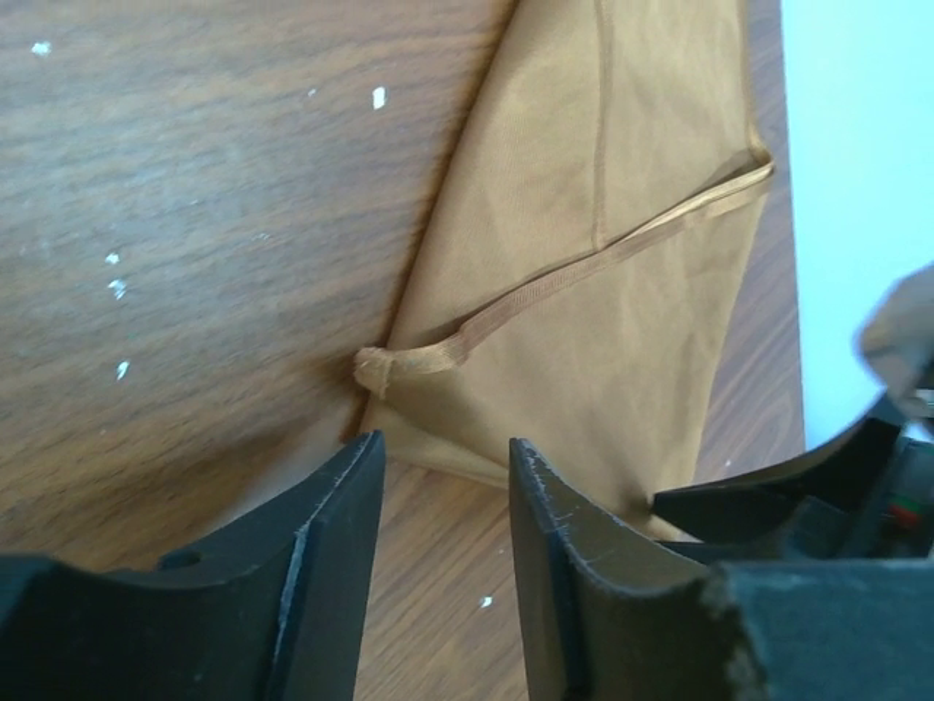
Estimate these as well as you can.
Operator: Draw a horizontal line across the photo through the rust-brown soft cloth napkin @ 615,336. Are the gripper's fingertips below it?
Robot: yes
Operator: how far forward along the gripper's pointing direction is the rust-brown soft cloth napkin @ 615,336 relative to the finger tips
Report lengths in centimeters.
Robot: 11
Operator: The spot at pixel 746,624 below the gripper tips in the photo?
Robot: yes
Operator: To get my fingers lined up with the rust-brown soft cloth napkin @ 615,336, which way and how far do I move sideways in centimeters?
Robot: 8 right
